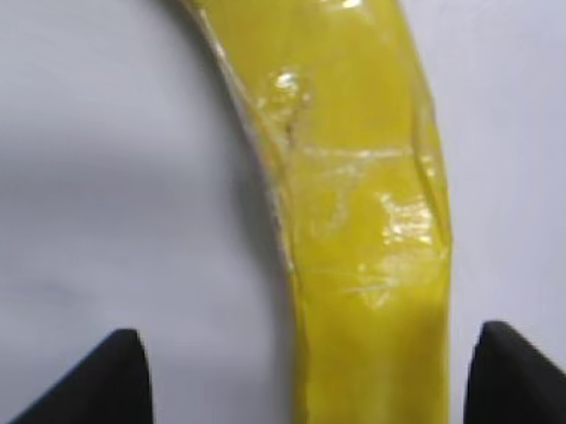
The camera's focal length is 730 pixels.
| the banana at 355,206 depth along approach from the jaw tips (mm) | 11 |
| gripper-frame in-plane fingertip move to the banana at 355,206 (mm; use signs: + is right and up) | [7, 28] |
